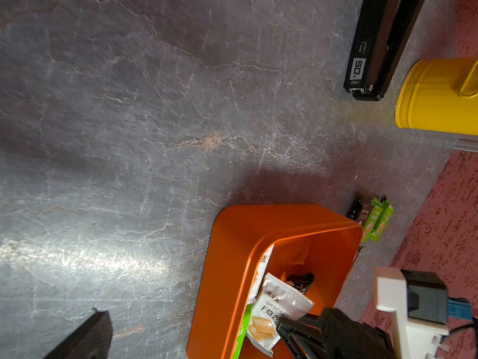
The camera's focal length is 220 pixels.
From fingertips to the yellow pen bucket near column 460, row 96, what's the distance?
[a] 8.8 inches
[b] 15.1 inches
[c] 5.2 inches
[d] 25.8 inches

[b]

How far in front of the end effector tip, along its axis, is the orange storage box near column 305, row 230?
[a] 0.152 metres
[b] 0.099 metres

[b]

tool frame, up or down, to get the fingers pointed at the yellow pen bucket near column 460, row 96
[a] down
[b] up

[b]

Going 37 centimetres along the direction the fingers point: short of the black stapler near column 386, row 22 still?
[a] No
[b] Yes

[a]

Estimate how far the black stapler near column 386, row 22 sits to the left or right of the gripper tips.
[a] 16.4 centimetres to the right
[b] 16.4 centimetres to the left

[a]

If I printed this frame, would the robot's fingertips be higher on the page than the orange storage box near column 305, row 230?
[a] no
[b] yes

[a]

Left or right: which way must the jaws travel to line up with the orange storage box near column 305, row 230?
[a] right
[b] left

[a]

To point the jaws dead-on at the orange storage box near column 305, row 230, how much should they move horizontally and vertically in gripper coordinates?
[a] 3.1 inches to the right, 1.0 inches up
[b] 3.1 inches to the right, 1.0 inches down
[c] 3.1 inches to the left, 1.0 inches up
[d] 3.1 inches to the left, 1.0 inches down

[b]

